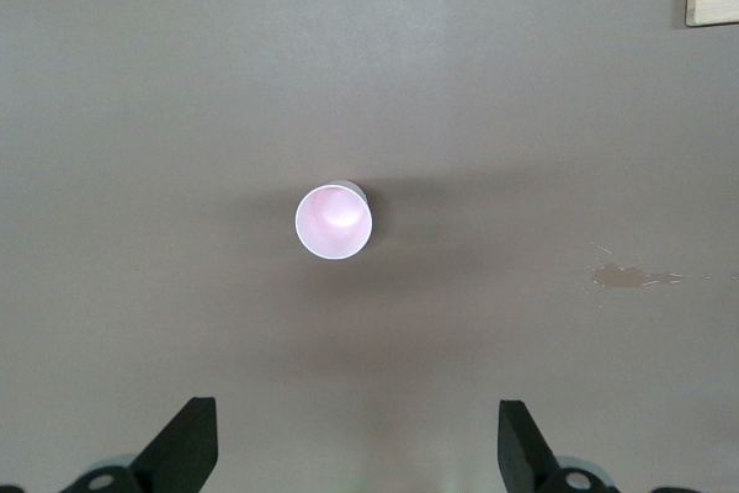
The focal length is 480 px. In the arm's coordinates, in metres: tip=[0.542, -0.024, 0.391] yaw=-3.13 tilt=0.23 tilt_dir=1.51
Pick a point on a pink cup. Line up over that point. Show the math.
Pink cup: pixel (333, 215)
Where the gripper would land: (385, 175)
Gap right in the image ≈ -0.061 m
Gap up in the image ≈ -0.042 m
Image right, in the arm's axes = (cos(yaw), sin(yaw)) = (cos(-3.13), sin(-3.13)) = (-1.000, -0.012)
Image up, in the arm's axes = (-sin(yaw), cos(yaw)) = (0.012, -1.000)
Move = gap right × image right + gap up × image up = -0.061 × (-1.000, -0.012) + (-0.042) × (0.012, -1.000) = (0.060, 0.043) m
Target = tip + move = (0.542, -0.024) + (0.060, 0.043) = (0.602, 0.019) m
Length of the move = √(0.060² + 0.043²) = 0.074 m
Lined up before moving (within 0.02 m)? 0.074 ≥ 0.02, so no
